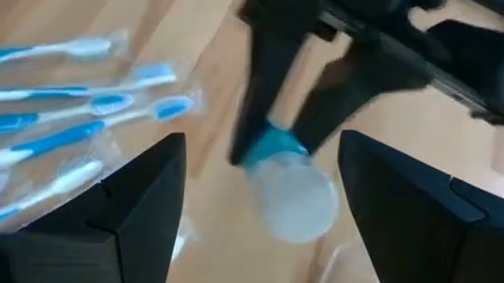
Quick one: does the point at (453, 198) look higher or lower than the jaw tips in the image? lower
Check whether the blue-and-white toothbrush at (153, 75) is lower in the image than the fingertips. no
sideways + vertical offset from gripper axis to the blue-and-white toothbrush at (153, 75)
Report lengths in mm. left by 74 millimetres, down by 44 millimetres
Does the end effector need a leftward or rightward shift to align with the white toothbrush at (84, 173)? left
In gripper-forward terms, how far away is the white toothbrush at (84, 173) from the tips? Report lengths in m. 0.126 metres
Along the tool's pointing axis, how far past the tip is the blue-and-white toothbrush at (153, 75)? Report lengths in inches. 7.5 inches
